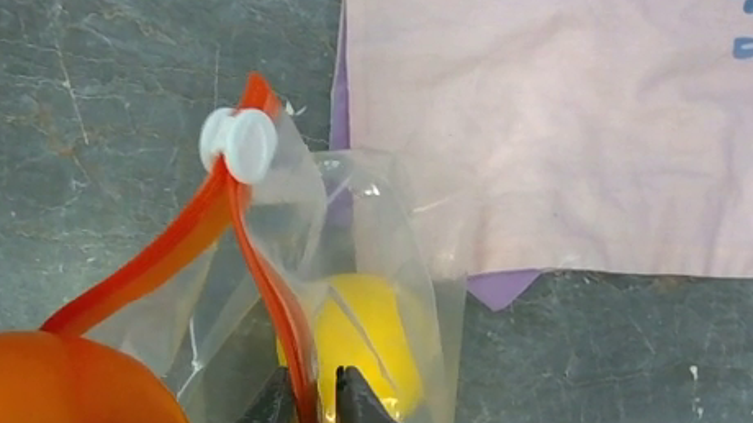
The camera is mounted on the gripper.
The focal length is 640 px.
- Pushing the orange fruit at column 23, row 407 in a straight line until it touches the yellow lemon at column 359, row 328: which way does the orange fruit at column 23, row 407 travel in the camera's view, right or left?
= right
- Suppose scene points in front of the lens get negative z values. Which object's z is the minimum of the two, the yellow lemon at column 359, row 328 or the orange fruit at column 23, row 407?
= the yellow lemon
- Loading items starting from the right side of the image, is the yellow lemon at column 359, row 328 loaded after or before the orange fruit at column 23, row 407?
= before
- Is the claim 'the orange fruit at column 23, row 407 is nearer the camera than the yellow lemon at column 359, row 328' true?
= yes
